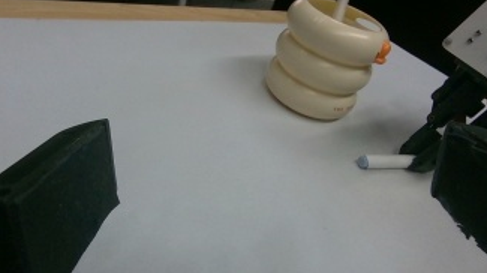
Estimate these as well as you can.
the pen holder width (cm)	9.6
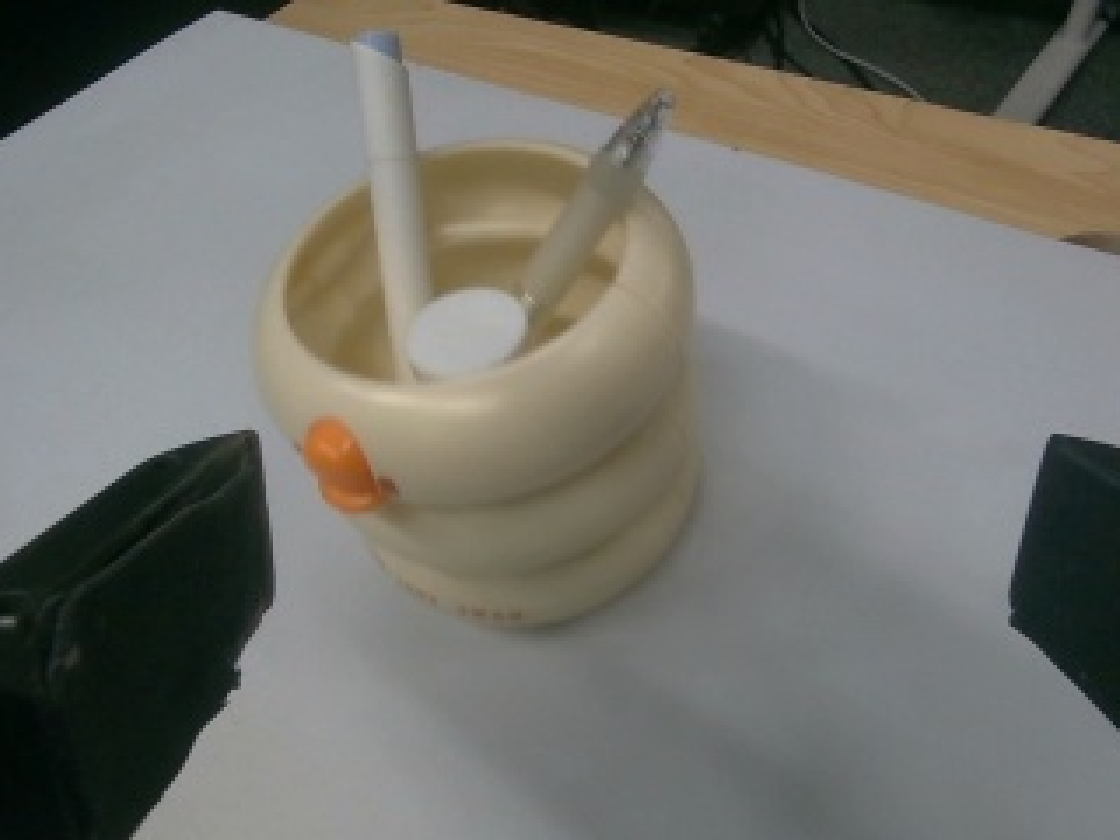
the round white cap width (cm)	2.3
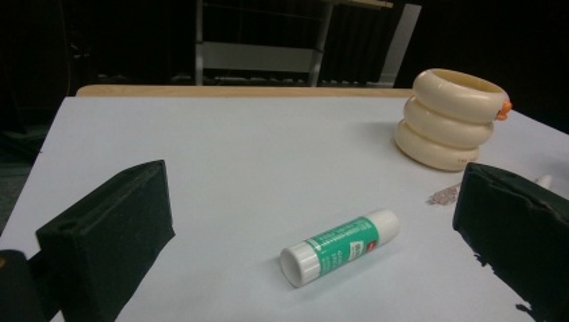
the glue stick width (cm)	2.4
